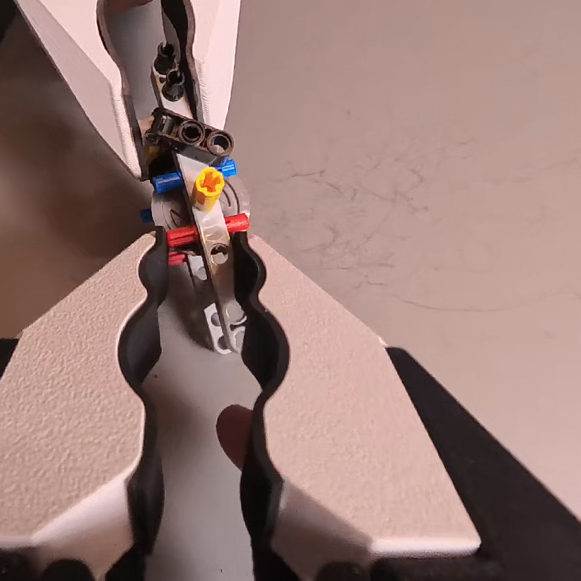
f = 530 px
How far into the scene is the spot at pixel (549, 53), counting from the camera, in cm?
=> 24.3 cm
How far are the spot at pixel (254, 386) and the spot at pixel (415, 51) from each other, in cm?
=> 16.5 cm
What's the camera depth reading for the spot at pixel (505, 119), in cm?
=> 22.7 cm
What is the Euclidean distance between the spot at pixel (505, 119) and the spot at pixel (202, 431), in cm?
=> 17.0 cm
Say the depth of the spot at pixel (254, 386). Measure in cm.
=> 17.8 cm
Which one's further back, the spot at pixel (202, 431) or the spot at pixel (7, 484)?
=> the spot at pixel (202, 431)
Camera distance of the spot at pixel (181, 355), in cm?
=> 18.1 cm
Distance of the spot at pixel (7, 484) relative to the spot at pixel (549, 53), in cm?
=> 26.0 cm
